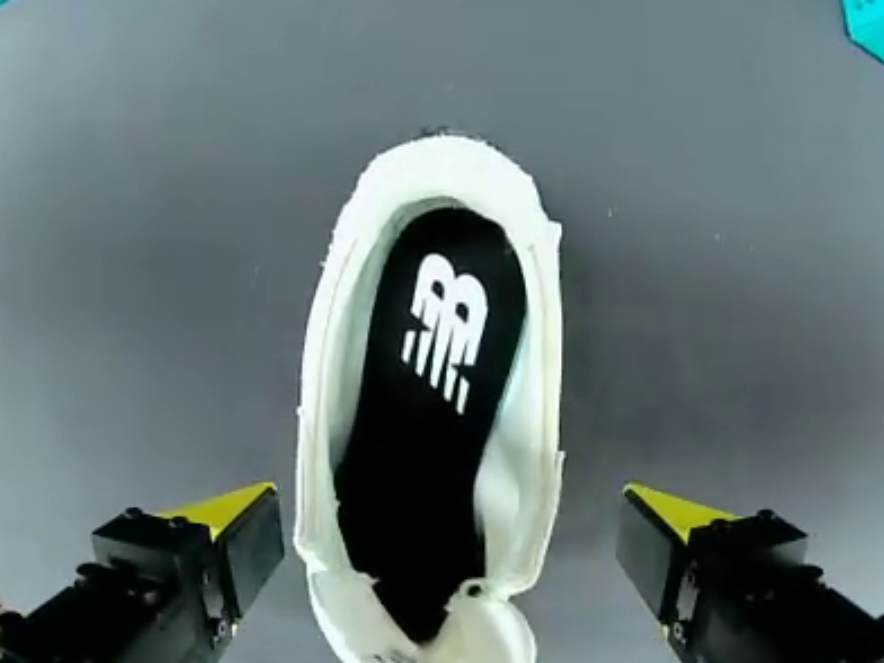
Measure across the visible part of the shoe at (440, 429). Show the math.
Actual span ≈ 8.2 cm
Edges: (301, 422), (558, 435)
Apparent span = √((558 − 301)² + (435 − 422)²) = 257 px
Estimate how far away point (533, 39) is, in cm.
20.3
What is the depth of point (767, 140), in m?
0.206
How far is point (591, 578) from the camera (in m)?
0.244
